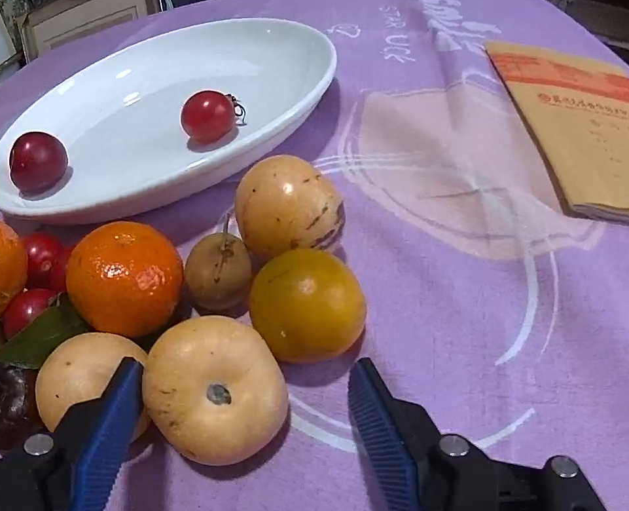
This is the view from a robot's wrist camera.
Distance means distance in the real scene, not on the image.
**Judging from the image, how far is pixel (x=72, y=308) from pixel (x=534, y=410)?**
17.1 cm

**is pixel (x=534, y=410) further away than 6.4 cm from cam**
yes

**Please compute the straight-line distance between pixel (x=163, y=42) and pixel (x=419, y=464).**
38.0 cm

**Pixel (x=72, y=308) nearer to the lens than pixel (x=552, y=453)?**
no

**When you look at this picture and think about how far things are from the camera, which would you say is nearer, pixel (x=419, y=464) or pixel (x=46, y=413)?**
pixel (x=419, y=464)

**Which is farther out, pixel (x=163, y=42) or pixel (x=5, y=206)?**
pixel (x=163, y=42)

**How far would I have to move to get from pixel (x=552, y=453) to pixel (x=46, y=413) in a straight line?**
16.7 cm

